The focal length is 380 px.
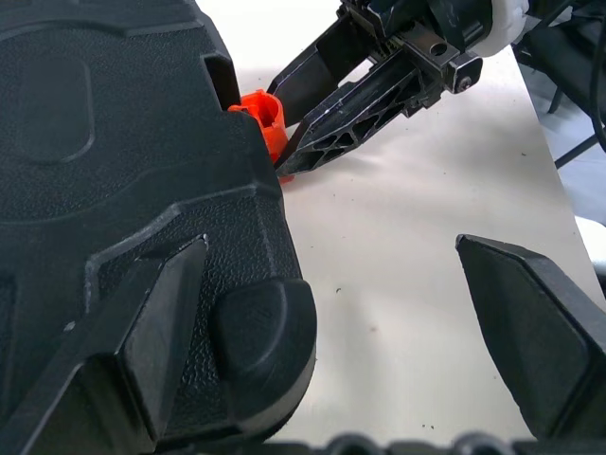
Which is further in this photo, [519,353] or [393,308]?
[393,308]

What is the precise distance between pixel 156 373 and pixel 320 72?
0.540ft

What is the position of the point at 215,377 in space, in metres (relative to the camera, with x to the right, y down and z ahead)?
(-0.021, 0.036, 0.090)

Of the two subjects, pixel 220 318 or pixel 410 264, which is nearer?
pixel 220 318

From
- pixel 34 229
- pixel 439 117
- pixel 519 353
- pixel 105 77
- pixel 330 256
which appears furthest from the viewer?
pixel 439 117

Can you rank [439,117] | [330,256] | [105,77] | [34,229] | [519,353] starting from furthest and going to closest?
[439,117], [330,256], [105,77], [34,229], [519,353]

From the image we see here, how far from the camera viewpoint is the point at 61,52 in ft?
0.471

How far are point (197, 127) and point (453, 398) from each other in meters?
0.142

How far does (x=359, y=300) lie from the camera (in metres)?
0.166

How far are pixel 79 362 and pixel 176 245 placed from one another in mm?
36

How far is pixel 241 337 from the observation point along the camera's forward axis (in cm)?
9.3

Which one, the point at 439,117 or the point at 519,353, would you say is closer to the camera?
the point at 519,353

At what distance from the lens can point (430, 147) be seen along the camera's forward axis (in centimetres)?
22.7

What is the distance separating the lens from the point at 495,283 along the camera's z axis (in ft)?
0.280

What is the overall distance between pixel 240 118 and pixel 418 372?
0.397 ft

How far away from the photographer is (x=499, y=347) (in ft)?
0.275

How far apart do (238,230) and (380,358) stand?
0.275ft

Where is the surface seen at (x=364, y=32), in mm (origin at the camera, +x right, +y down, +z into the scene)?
(28, -90, 170)

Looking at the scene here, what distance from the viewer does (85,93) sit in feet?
0.441

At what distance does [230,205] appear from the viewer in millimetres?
115

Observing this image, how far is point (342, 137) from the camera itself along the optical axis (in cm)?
17.2

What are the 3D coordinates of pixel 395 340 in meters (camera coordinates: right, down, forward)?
(0.039, 0.047, 0.157)

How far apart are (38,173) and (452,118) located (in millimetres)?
231
